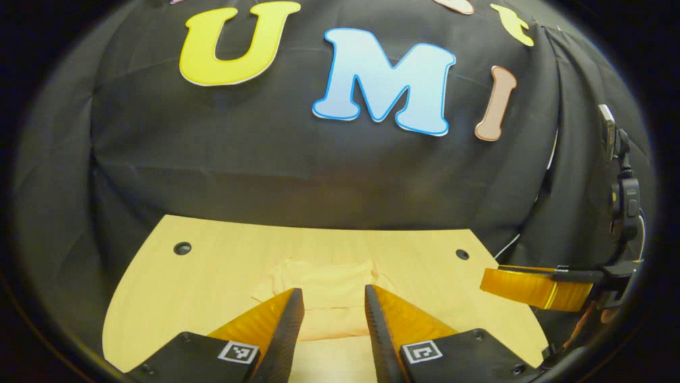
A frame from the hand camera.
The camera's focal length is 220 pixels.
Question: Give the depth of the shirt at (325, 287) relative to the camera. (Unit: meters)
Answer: About 0.485 meters from the camera.

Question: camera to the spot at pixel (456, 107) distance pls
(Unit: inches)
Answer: It's roughly 22.5 inches from the lens.

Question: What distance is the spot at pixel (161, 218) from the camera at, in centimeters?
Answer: Around 61.6 centimeters.

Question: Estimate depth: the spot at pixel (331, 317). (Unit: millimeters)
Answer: The spot at pixel (331, 317) sits about 391 millimeters away.

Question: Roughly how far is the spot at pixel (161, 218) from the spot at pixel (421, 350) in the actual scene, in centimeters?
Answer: It comes to 91.2 centimeters.

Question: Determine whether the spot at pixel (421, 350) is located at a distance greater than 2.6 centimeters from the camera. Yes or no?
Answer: Yes.

